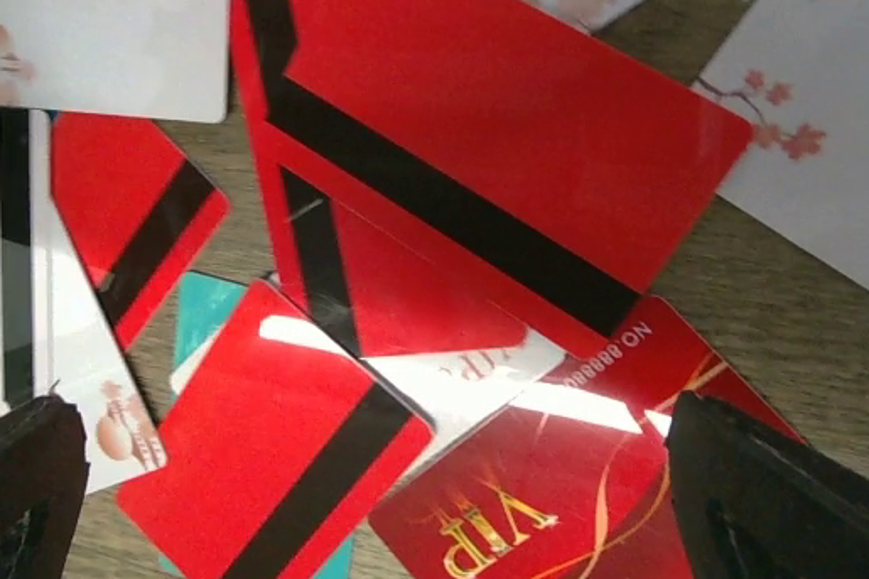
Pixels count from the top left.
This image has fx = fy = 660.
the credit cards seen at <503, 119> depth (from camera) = 13 centimetres
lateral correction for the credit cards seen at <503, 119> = right
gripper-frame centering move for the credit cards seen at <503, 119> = right: 3 centimetres, up: 3 centimetres
